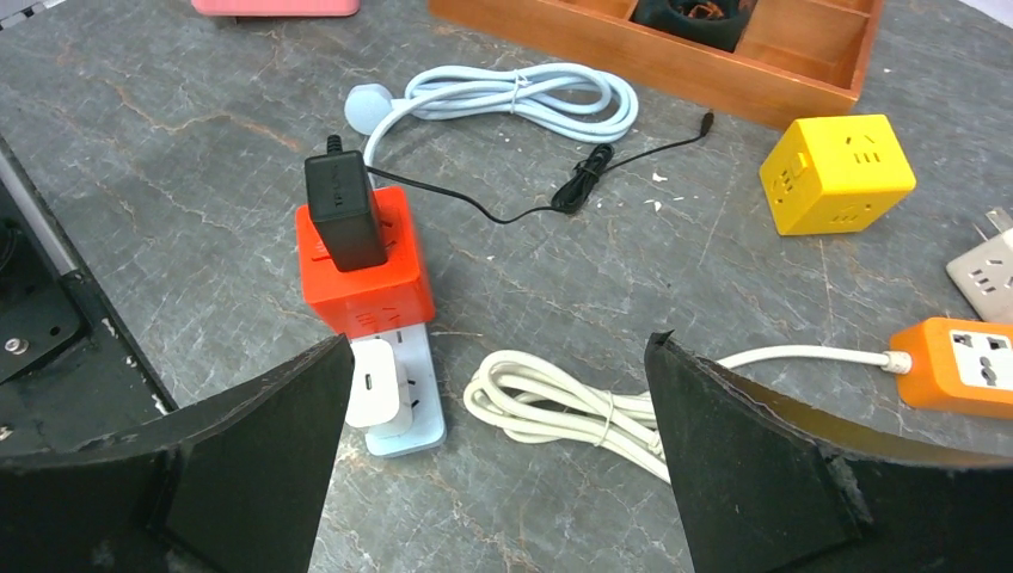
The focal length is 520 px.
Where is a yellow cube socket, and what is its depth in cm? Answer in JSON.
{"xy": [835, 172], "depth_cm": 31.5}
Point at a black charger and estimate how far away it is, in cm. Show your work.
Location: (339, 188)
Edges: (327, 147), (357, 269)
Size in pixels = √((357 − 327)² + (269 − 147)²) = 126 px
Actual size ≈ 5.9 cm
Distance from the camera = focal length × actual size / size in pixels = 520 × 5.9 / 126 = 24.3 cm
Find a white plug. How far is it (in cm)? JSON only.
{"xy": [980, 269], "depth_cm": 32.7}
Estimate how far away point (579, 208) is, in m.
0.375
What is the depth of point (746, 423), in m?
0.088
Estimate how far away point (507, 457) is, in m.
0.305
